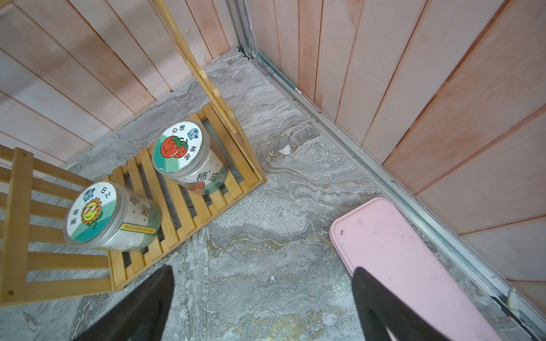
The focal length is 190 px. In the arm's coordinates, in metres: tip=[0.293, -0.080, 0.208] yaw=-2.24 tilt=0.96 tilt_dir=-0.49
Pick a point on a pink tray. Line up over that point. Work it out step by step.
Pink tray: at (413, 265)
Where the gripper would land: (297, 274)
Offset right in the image: about 0.137 m
Offset up in the image: about 0.010 m
Image right, in the arm's axes = (cos(yaw), sin(yaw)) = (cos(-2.24), sin(-2.24)) = (-0.620, -0.784)
Image up, in the arm's axes = (-sin(yaw), cos(yaw)) = (0.784, -0.620)
Move = offset right * image right + offset up * image up = 0.137 * (-0.620, -0.784) + 0.010 * (0.784, -0.620) = (-0.077, -0.114) m
Target = tip + move = (0.293, -0.080) + (-0.077, -0.114) = (0.216, -0.194) m
Distance to move = sqrt((-0.077)^2 + (-0.114)^2) = 0.138 m
Lined up to begin with (within 0.02 m)? 0.138 >= 0.02, so no
